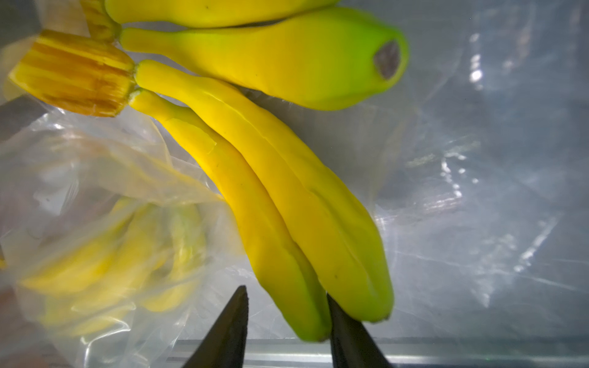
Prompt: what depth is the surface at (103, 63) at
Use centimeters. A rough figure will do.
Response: Along the camera's viewing axis, the surface at (103, 63) is 11 centimeters out.

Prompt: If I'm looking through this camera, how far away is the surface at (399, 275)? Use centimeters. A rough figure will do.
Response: In this image, the depth of the surface at (399, 275) is roughly 16 centimeters.

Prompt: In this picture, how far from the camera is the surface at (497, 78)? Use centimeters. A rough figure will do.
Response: In camera coordinates, the surface at (497, 78) has a depth of 11 centimeters.

